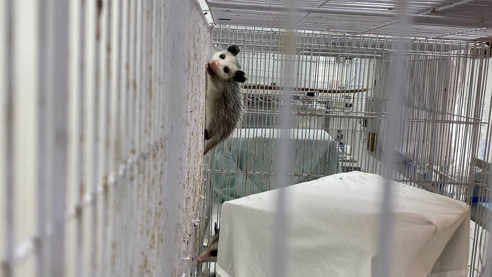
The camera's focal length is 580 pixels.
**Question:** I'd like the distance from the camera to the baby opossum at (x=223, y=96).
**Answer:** about 91.2 centimeters

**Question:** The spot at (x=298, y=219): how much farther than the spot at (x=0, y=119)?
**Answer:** about 29.6 centimeters

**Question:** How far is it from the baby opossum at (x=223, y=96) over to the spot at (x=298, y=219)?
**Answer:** about 32.8 centimeters

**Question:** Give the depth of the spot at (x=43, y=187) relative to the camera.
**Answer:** about 35.5 centimeters

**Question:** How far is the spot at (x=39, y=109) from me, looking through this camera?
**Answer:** about 35.3 centimeters

